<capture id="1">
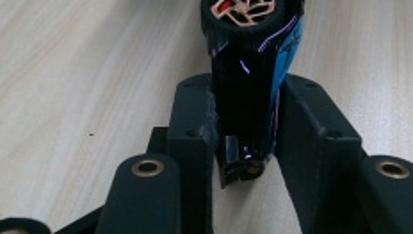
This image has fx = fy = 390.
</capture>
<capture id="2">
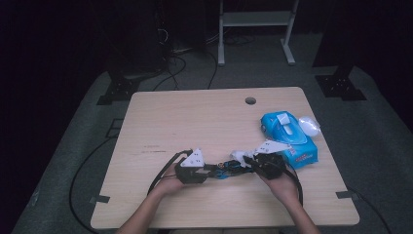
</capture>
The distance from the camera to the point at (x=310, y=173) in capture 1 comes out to 7.9 cm.
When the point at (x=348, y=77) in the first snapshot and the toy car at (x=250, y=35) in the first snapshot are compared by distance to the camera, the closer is the toy car at (x=250, y=35) in the first snapshot.
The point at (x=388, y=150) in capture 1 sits 14.5 cm from the camera.
